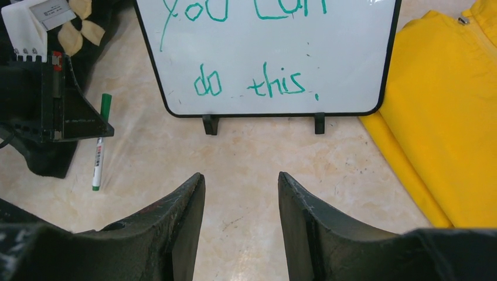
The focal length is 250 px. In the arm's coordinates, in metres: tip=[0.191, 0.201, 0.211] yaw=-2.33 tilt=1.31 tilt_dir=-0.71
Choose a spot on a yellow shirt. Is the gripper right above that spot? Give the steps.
Yellow shirt: at (432, 127)
Spot straight below the gripper: (269, 222)
Error right in the picture: about 0.201 m
Error up in the picture: about 0.099 m
Picture right, in the arm's axes = (cos(yaw), sin(yaw)) = (cos(-2.33), sin(-2.33)) = (-0.688, -0.725)
Picture up, in the arm's axes = (-sin(yaw), cos(yaw)) = (0.725, -0.688)
Move = error right * picture right + error up * picture up = 0.201 * (-0.688, -0.725) + 0.099 * (0.725, -0.688) = (-0.067, -0.214) m
Target = tip + move = (0.191, 0.201) + (-0.067, -0.214) = (0.124, -0.013) m
Length of the move = sqrt((-0.067)^2 + (-0.214)^2) = 0.224 m
Lined up (within 0.02 m)? 0.224 >= 0.02, so no
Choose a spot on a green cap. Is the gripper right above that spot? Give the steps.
Green cap: at (106, 96)
Spot straight below the gripper: (269, 222)
Error right in the picture: about -0.216 m
Error up in the picture: about 0.161 m
Picture right, in the arm's axes = (cos(yaw), sin(yaw)) = (cos(-2.33), sin(-2.33)) = (-0.688, -0.725)
Picture up, in the arm's axes = (-sin(yaw), cos(yaw)) = (0.725, -0.688)
Move = error right * picture right + error up * picture up = -0.216 * (-0.688, -0.725) + 0.161 * (0.725, -0.688) = (0.265, 0.046) m
Target = tip + move = (0.191, 0.201) + (0.265, 0.046) = (0.456, 0.247) m
Length of the move = sqrt(0.265^2 + 0.046^2) = 0.269 m
Lined up (within 0.02 m)? 0.269 >= 0.02, so no
